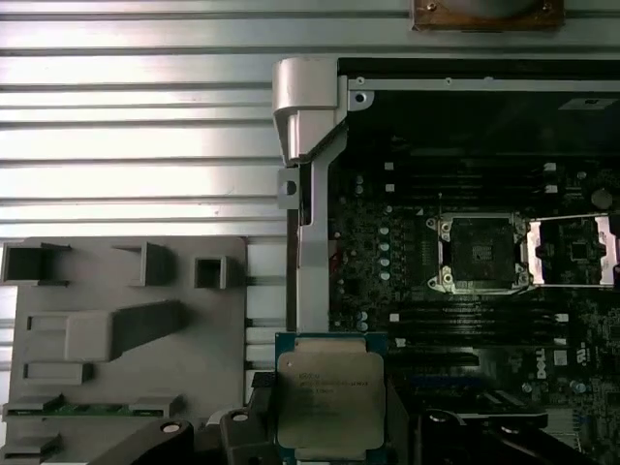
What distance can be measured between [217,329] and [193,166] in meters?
0.163

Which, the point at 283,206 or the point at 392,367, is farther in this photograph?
the point at 392,367

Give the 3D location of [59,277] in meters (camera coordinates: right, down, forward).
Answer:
(-0.239, 0.040, 0.367)

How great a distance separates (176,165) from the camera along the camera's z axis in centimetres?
38.6

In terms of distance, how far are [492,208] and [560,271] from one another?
0.085m

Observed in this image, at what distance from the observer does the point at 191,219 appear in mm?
380

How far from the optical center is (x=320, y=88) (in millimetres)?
215

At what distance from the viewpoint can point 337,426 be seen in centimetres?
15.0

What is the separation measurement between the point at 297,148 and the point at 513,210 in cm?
24.4

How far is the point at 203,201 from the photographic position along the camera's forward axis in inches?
15.06

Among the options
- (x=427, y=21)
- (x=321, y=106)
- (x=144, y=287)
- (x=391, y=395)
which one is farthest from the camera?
(x=427, y=21)

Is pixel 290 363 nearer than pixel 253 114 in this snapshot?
Yes

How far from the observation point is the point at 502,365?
1.127 ft

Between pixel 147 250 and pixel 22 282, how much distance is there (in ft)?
0.364

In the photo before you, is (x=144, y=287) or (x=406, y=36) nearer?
(x=144, y=287)

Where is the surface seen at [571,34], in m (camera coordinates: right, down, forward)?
(0.276, -0.212, 0.399)

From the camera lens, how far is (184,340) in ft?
1.184

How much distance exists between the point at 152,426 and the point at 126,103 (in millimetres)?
377

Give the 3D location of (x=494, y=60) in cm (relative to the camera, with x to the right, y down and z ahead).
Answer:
(10.6, -10.0, 21.6)

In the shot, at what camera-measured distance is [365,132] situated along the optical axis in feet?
0.984

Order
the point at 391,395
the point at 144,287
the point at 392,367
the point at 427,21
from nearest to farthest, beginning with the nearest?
the point at 391,395, the point at 392,367, the point at 144,287, the point at 427,21

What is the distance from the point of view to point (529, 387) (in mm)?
341

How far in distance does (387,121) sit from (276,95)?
0.296ft
